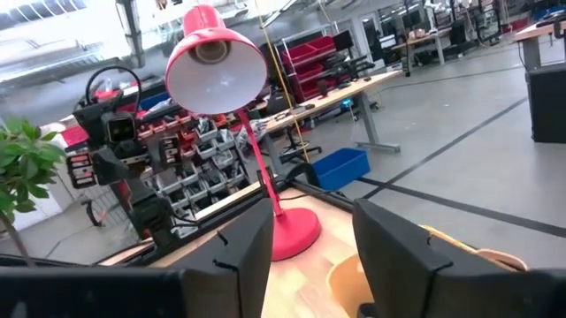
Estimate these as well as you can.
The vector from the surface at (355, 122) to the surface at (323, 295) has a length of 4.05m.
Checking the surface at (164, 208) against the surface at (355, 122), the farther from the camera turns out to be the surface at (355, 122).
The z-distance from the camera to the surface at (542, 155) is 1.94m.
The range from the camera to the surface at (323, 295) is 0.41m.
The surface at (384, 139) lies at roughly 3.36m from the camera.
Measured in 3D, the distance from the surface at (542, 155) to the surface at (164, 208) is 2.42m.
